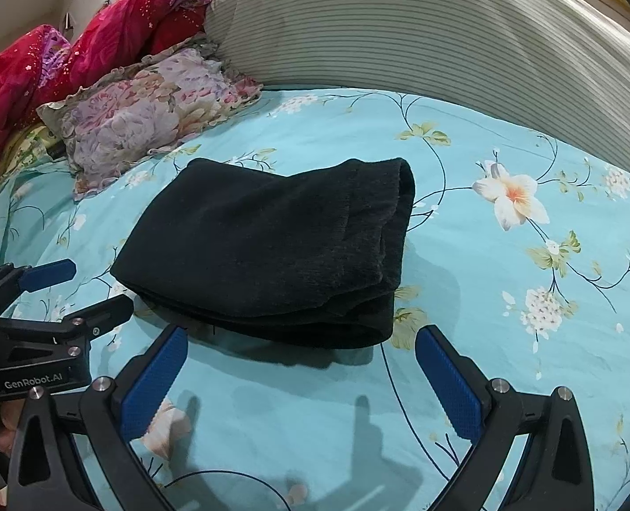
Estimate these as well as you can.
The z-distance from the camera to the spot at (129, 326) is 17.7 centimetres.
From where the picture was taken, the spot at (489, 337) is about 16.6 centimetres away.
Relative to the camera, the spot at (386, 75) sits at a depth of 36.5 centimetres.
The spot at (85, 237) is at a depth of 27.9 centimetres.
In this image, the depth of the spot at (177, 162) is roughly 37.3 centimetres.
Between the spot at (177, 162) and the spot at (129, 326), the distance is 29.2 centimetres.
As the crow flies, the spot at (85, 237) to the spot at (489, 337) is 47.0 centimetres.
